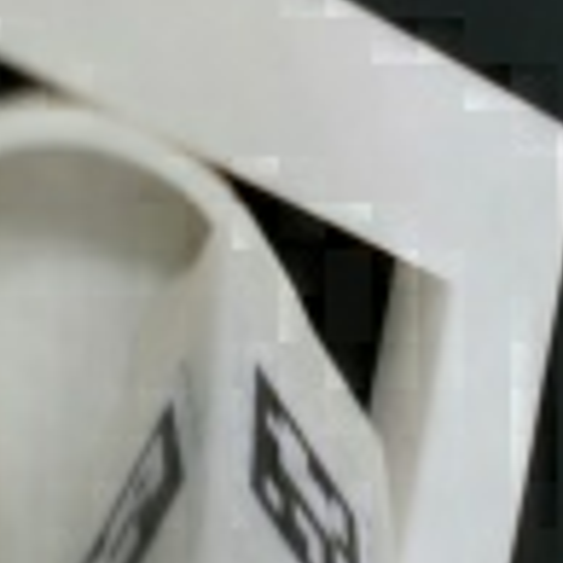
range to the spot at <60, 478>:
16.7 cm
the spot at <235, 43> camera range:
14.4 cm
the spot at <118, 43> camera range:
14.1 cm
